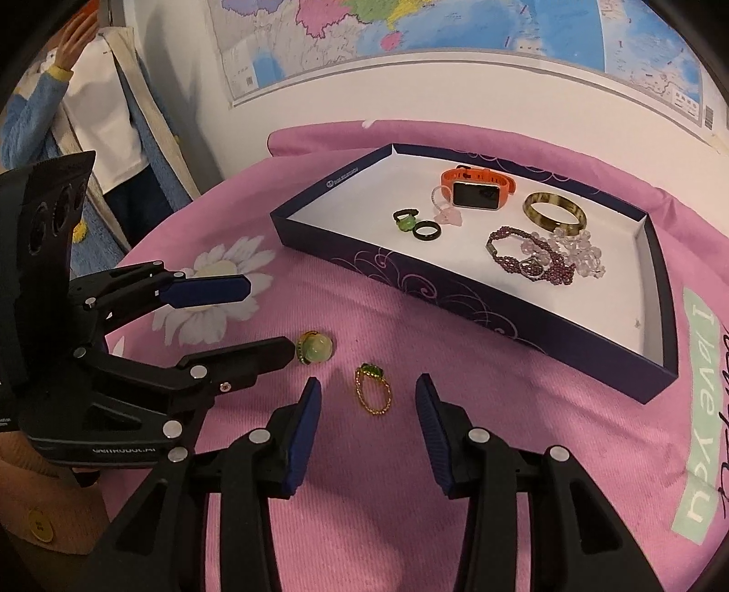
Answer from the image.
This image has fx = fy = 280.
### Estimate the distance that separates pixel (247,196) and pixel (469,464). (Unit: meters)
Approx. 0.389 m.

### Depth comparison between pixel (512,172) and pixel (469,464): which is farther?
Pixel (512,172).

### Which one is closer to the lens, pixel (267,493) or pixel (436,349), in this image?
Pixel (267,493).

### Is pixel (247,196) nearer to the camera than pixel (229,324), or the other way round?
Pixel (229,324).

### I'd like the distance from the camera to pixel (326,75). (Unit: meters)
Approx. 0.343 m.

